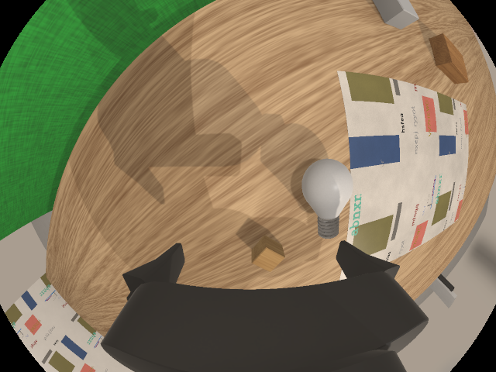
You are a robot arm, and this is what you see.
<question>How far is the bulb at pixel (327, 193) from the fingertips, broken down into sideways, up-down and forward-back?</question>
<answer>Looks like 3.6 cm to the right, 4.4 cm up and 0.4 cm back.</answer>
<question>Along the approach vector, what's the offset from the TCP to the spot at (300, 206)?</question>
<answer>Roughly 3.1 cm.</answer>
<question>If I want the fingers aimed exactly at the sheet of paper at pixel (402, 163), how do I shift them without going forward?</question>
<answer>14.1 cm to the right and 6.4 cm up to line up with the sheet of paper at pixel (402, 163).</answer>
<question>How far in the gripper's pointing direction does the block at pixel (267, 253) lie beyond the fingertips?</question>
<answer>About 1.4 cm along the axis.</answer>
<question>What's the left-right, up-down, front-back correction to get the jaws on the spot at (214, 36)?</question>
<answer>3.7 cm to the left, 16.2 cm up and 2.8 cm forward in the gripper frame.</answer>
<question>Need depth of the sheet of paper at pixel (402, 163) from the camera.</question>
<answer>About 11.8 cm from the camera.</answer>
